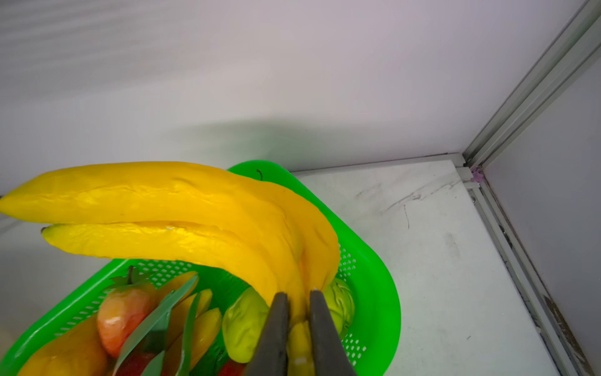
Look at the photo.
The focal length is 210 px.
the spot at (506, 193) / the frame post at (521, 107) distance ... 13.4 cm
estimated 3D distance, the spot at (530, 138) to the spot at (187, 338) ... 50.0 cm
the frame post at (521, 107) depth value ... 28.5 cm
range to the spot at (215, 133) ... 32.6 cm
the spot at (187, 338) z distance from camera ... 22.3 cm
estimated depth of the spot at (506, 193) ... 34.5 cm
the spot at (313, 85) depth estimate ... 26.9 cm
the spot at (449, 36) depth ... 23.0 cm
